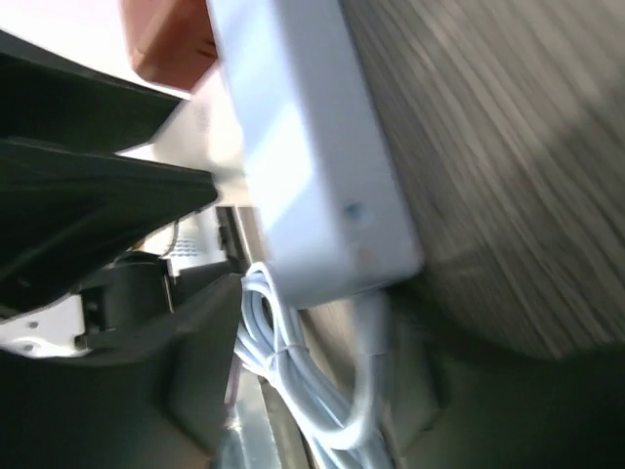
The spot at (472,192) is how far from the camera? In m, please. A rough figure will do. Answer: 0.10 m
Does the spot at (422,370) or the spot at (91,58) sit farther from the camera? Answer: The spot at (91,58)
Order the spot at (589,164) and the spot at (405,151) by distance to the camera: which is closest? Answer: The spot at (589,164)
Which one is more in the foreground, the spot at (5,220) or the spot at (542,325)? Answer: The spot at (542,325)
